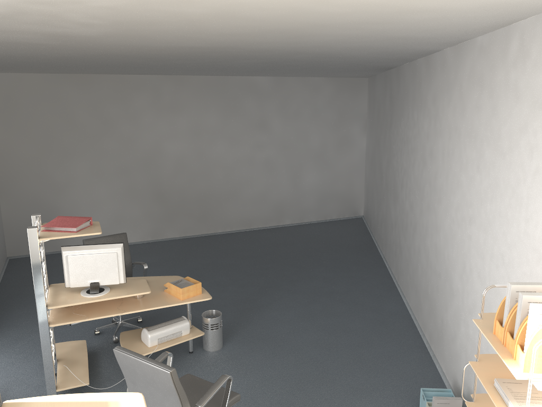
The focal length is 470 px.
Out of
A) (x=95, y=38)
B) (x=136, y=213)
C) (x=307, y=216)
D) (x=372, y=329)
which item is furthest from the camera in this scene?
(x=307, y=216)

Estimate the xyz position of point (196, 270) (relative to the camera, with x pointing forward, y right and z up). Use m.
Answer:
(7.21, -1.14, -1.03)

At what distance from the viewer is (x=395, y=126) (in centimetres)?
686

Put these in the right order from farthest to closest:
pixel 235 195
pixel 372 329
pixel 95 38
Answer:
pixel 235 195 → pixel 372 329 → pixel 95 38

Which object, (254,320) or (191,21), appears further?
(254,320)

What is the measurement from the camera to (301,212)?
9.84 m

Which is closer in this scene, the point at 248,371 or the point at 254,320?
the point at 248,371

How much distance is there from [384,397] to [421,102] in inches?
125

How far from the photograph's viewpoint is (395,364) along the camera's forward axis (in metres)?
4.58

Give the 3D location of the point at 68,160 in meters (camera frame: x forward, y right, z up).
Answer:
(7.90, -3.41, 0.73)

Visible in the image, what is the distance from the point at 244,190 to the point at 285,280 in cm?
289

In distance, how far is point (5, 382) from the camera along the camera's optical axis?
4.35m

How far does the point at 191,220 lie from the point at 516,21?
272 inches

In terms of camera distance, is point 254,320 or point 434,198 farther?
point 254,320

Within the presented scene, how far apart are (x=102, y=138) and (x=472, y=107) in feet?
20.5

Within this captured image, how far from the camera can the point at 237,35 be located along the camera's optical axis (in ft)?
11.2

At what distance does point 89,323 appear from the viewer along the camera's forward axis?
5.51 metres

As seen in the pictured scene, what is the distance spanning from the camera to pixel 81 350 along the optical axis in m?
4.63

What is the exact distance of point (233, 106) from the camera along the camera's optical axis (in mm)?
8824

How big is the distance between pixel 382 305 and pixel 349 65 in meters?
3.20

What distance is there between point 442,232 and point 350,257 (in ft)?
10.9

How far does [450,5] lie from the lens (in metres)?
2.39

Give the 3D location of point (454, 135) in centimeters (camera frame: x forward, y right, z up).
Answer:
(413, 162, 59)
